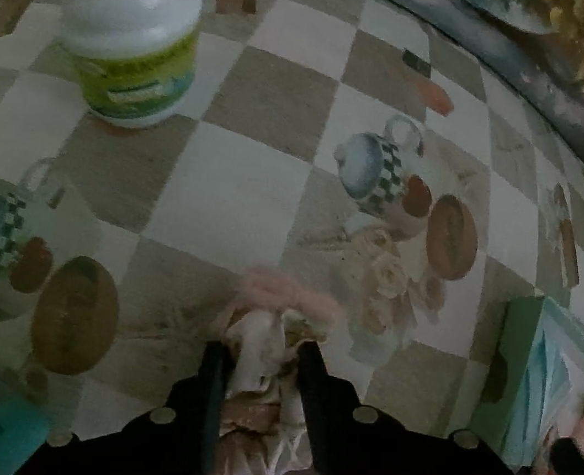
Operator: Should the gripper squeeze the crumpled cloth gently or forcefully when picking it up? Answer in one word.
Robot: Gently
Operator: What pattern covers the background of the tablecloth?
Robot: A checkered pattern
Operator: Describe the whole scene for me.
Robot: A dimly lit table is covered with a cloth printed with kitchen-style pictures. A crumpled pinkish cloth lies at the bottom by the dark gripper fingers, and a white container with a yellow-green band stands at the upper left. Part of a green box-like object shows at the lower right, and some other items are cut off at the edges.
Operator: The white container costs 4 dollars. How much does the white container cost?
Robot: 4 dollars
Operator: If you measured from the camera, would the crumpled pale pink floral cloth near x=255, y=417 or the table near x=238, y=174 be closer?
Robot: The nearer to the camera, of the crumpled pale pink floral cloth near x=255, y=417 and the table near x=238, y=174, is the crumpled pale pink floral cloth.
